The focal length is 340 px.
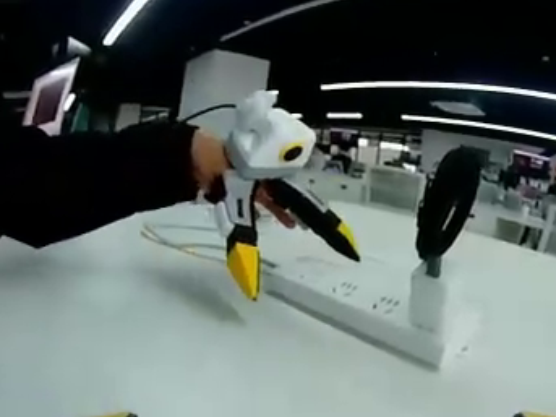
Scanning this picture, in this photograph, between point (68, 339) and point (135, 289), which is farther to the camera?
point (135, 289)

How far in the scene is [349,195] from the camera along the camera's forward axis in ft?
10.029

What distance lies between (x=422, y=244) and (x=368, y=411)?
0.120 metres

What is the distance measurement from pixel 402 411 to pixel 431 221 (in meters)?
0.129

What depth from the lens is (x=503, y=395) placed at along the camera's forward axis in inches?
7.23

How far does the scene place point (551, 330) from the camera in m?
0.287

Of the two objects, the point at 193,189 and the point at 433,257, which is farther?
the point at 193,189

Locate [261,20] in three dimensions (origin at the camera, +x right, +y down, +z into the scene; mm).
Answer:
(-290, -2471, 3996)

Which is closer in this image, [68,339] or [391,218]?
[68,339]

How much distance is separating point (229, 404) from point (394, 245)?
1.733 ft

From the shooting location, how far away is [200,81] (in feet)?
17.122

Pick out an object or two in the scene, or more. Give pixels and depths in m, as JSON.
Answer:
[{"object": "strip", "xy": [355, 302], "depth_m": 0.287}]

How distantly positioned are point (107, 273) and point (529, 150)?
19.639 feet

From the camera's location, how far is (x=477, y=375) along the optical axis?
0.695ft

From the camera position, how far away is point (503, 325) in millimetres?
302

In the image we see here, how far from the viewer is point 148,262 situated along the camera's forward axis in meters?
0.441

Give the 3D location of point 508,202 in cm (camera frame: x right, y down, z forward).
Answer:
(205.6, -14.4, 260.3)

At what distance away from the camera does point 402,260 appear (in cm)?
53.7
